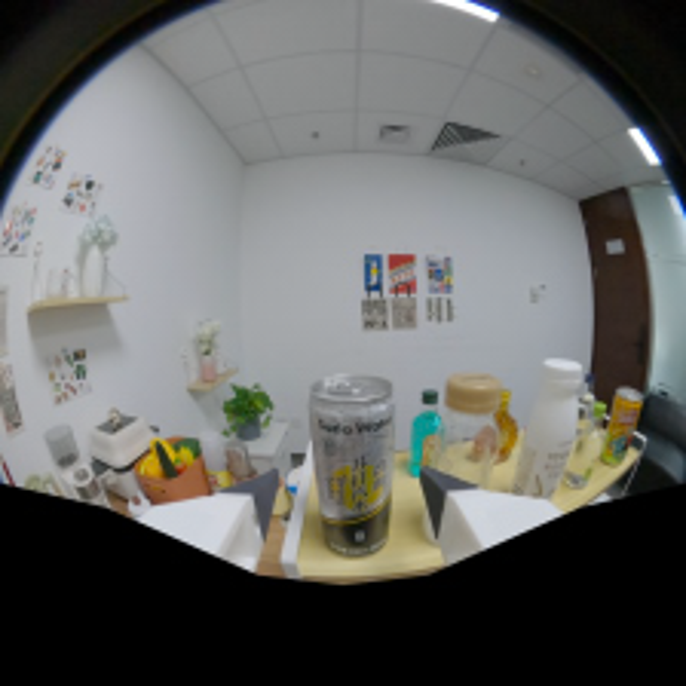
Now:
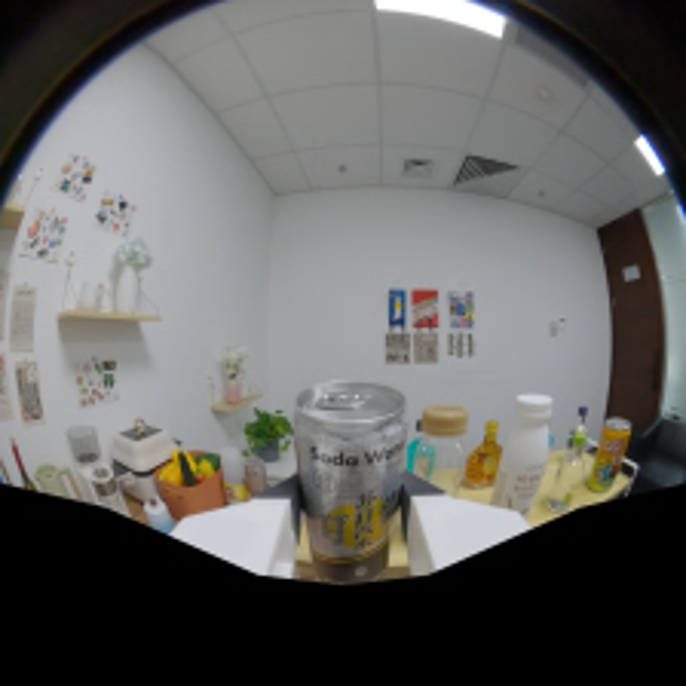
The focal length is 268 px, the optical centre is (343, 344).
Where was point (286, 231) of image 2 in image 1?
[256, 199]
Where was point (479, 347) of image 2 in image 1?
[458, 311]
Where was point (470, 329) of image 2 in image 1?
[448, 293]
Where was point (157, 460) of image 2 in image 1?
[136, 453]
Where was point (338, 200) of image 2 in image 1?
[310, 166]
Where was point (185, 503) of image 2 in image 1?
[168, 497]
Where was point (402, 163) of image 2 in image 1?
[378, 129]
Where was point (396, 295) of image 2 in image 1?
[372, 260]
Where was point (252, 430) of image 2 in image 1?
[231, 407]
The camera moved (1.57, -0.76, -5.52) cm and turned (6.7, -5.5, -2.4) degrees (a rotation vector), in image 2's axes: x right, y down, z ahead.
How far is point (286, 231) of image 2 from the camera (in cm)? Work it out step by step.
Same point in image 1: (256, 199)
Lens distortion: too large to triangulate
Depth by eye ≈ 206.4 cm
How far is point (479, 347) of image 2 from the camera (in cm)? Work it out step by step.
Same point in image 1: (458, 311)
Lens distortion: too large to triangulate
Depth by eye ≈ 190.3 cm
